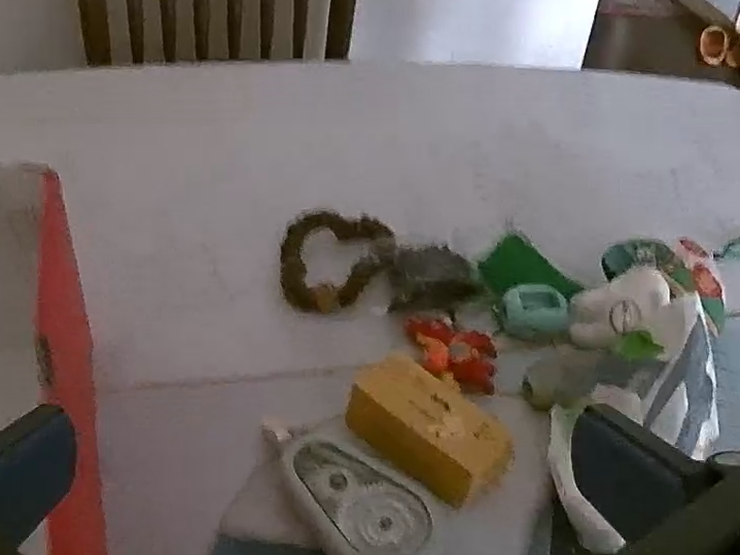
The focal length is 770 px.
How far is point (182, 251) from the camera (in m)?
0.434
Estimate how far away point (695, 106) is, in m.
0.616
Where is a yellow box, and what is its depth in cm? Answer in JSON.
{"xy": [404, 412], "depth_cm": 32.7}
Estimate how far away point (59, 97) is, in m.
0.542
